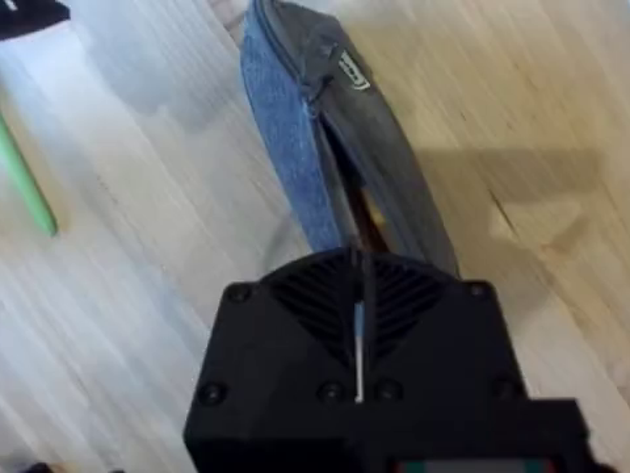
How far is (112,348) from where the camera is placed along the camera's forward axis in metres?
0.384

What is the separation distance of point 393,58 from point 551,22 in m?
0.108

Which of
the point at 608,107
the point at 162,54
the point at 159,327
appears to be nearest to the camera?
the point at 608,107

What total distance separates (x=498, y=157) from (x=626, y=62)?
10.3cm

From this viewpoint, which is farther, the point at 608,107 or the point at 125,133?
the point at 125,133

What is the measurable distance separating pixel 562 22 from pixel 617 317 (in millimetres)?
206

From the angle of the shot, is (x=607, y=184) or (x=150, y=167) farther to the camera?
(x=150, y=167)

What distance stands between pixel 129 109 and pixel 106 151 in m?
0.035

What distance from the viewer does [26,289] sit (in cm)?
38.9

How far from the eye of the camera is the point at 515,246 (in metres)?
0.328

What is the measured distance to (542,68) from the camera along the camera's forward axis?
1.020 ft

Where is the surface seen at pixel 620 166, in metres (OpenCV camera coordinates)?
(0.208, -0.048, 0.311)

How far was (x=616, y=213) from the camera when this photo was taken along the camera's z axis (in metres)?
0.315

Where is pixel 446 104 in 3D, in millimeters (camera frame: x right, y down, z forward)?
(91, -91, 323)

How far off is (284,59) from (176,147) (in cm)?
14.4

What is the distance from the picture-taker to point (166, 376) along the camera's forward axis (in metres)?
0.380

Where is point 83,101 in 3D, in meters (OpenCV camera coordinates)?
(-0.167, -0.098, 0.362)

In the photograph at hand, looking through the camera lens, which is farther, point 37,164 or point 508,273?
point 37,164

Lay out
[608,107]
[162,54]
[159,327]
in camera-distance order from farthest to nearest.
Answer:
[159,327], [162,54], [608,107]

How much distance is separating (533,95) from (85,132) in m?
0.319

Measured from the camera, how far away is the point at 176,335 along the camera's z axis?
37.4cm

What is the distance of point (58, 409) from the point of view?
398 mm

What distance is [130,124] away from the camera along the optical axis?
0.359 meters
